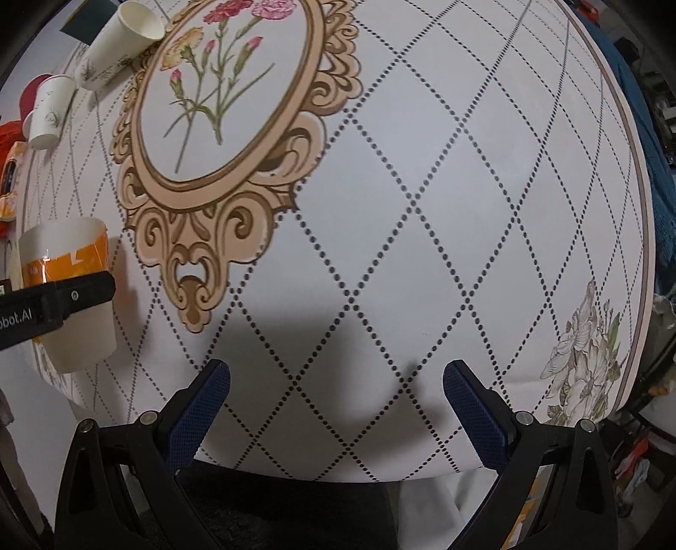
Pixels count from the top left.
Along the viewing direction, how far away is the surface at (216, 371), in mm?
101 mm.
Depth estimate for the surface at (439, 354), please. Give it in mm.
143 mm.
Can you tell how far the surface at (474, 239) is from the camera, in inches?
5.1 in.
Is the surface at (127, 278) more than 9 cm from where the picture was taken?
Yes.
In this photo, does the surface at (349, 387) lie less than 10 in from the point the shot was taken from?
Yes.
